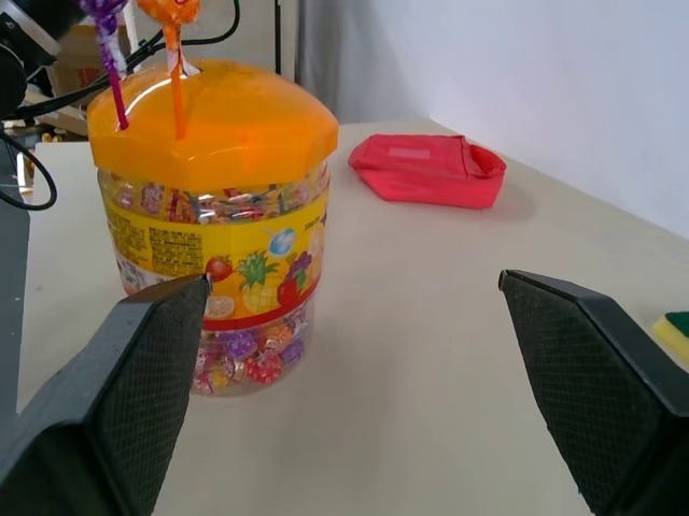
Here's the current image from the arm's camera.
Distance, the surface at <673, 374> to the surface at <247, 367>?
26.9 centimetres.
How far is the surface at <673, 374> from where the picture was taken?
6.0 centimetres.
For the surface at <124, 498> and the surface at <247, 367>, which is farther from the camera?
The surface at <247, 367>.
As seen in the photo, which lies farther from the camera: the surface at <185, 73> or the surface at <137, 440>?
The surface at <185, 73>.
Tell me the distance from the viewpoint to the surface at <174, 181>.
20.7 centimetres.
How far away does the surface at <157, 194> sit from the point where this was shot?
21.5 centimetres.
